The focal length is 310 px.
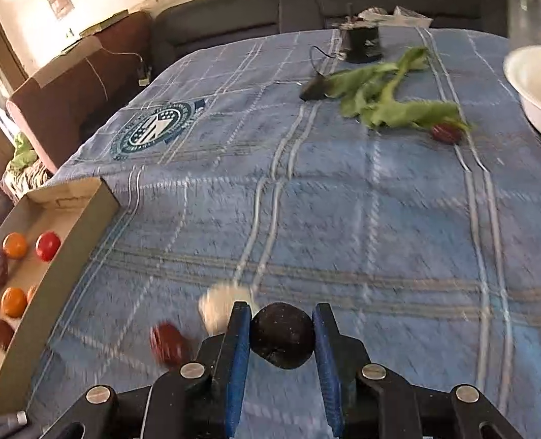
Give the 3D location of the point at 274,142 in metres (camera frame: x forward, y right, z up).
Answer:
(0.296, 0.003, 0.074)

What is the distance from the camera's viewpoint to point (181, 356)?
0.543 feet

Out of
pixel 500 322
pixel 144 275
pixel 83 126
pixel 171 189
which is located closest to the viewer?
pixel 500 322

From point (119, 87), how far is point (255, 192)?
1.66 metres

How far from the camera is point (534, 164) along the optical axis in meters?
0.18

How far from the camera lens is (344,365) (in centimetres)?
8.1

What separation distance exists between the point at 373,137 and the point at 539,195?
0.496ft

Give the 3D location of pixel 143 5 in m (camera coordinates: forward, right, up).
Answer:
(1.526, -0.815, 1.373)

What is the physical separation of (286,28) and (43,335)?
130.7 cm

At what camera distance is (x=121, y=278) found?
0.24 metres

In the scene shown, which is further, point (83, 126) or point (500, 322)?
point (83, 126)

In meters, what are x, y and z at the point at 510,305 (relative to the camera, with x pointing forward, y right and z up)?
(0.132, 0.135, -0.047)

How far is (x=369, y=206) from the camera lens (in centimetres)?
20.2

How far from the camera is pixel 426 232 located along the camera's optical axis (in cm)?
18.0

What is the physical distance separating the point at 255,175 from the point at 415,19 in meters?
0.83

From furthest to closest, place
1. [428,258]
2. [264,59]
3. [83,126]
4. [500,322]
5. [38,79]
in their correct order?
[83,126] → [38,79] → [264,59] → [428,258] → [500,322]

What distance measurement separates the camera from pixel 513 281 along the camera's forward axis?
14.0 cm

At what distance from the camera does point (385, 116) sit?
258 millimetres

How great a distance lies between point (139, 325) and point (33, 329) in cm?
10.9

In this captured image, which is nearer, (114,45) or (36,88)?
(36,88)

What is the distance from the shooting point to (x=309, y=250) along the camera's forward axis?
202mm

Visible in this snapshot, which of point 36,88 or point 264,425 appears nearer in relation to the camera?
point 264,425

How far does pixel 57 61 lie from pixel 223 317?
1.68m
